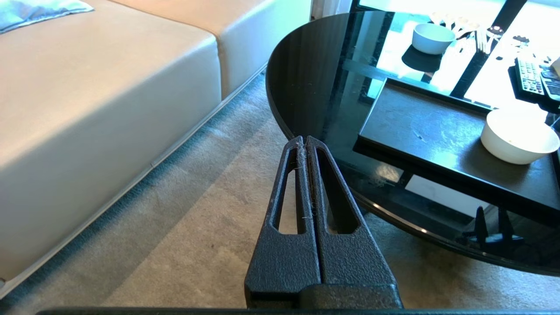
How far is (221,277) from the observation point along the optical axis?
800 mm

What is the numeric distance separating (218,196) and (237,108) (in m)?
0.509

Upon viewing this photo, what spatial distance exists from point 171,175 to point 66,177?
1.425 feet

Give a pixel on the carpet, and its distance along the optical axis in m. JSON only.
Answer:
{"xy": [183, 245], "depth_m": 0.861}

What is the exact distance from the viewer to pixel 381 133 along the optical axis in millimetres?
567

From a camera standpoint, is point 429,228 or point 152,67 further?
point 152,67

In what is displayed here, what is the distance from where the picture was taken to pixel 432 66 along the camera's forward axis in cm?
79.4

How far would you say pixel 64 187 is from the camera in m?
0.627

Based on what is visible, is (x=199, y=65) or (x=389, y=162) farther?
(x=199, y=65)

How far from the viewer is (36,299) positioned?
2.434 ft

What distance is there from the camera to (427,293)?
806mm

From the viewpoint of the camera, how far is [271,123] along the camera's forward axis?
127.9 centimetres

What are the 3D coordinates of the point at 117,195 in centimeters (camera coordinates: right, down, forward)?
(-45.4, 9.0, 80.1)

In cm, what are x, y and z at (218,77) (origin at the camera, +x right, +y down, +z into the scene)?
(-22.3, -31.2, 103.6)

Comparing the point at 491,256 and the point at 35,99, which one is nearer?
the point at 491,256

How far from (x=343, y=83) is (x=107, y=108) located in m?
0.552

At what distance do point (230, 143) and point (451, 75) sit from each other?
2.630ft

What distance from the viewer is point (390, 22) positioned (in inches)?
38.76
